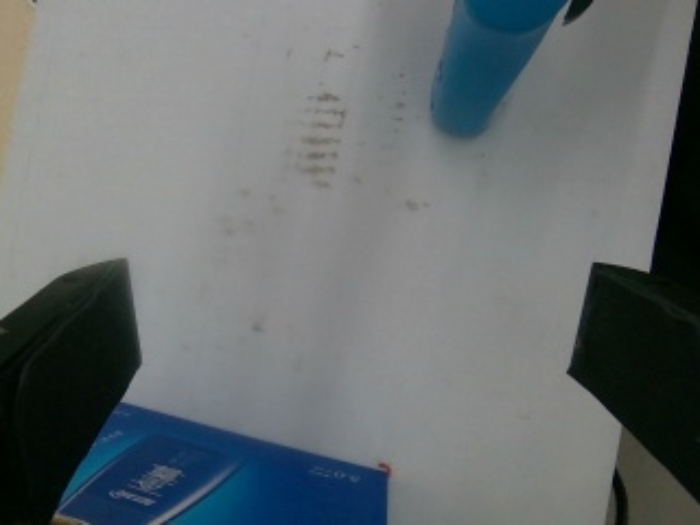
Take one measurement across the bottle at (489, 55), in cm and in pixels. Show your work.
Physical size ≈ 4.2 cm
Edge pixels: (448, 28), (517, 74)
Size in pixels = √((517 − 448)² + (74 − 28)²) = 83 px
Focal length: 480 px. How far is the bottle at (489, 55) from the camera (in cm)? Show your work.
Depth = focal length × physical size / size in pixels = 480 × 4.2 / 83 = 24.3 cm
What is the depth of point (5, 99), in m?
0.415
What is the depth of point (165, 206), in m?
0.371
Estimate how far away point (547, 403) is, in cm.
31.6
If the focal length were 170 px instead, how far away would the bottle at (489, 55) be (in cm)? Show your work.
Depth = focal length × physical size / size in pixels = 170 × 4.2 / 83 = 8.6 cm
